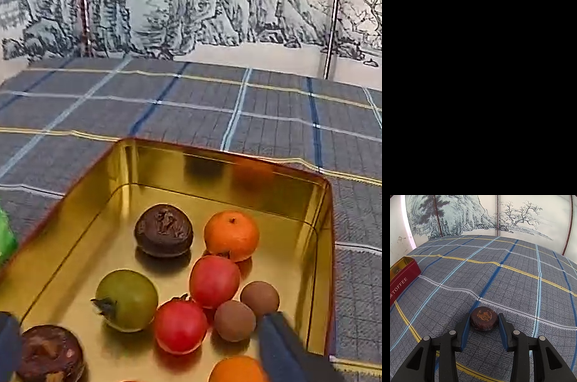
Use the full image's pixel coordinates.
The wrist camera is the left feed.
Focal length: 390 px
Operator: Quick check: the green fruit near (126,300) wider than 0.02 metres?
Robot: Yep.
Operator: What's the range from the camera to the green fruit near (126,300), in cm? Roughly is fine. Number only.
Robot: 21
